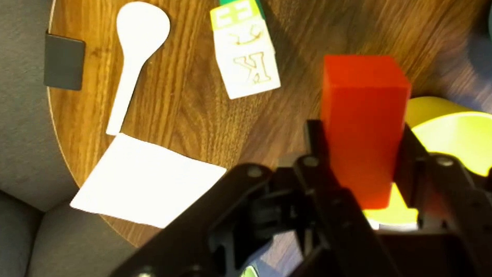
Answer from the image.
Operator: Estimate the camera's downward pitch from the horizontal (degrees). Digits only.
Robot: 45
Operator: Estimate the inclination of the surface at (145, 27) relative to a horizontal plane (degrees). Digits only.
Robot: 1
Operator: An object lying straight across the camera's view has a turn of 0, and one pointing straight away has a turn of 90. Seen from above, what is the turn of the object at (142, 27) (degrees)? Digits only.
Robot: 74
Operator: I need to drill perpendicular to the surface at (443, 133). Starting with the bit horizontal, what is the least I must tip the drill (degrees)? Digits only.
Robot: 70
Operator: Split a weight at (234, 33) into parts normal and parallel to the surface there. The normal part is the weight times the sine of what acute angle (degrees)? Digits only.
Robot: 1
